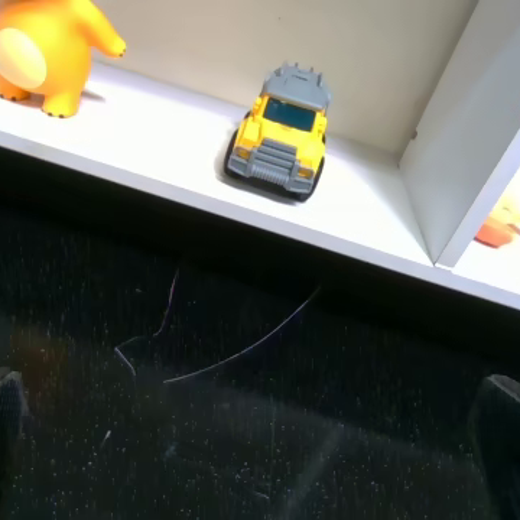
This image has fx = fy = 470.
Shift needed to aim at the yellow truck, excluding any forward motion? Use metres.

Move 0.023 m to the right and 0.015 m up to align with the yellow truck.

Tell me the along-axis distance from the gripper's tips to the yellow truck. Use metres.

0.230 m along the approach axis.

